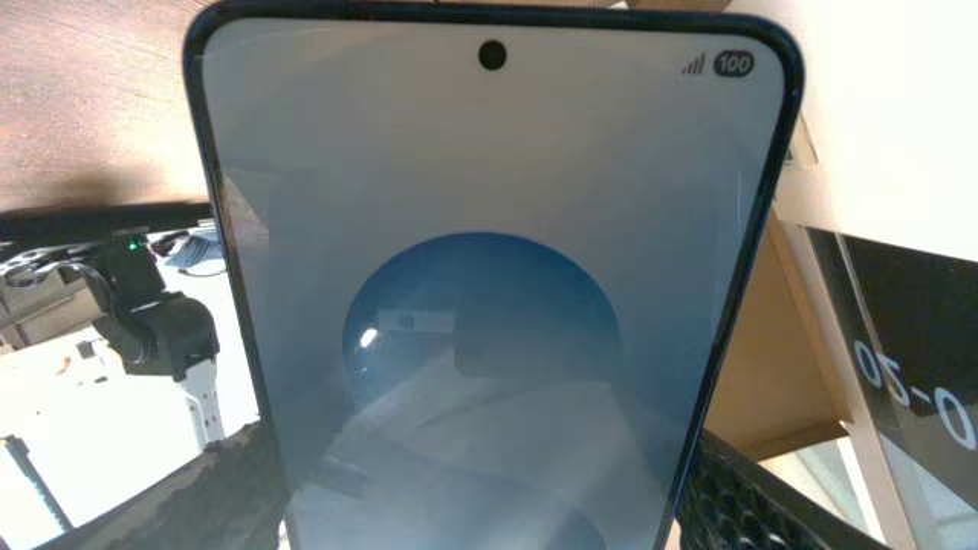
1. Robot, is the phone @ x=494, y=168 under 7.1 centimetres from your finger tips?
yes
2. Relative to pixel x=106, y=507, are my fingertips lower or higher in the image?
higher
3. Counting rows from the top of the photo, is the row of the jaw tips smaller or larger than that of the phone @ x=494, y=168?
larger
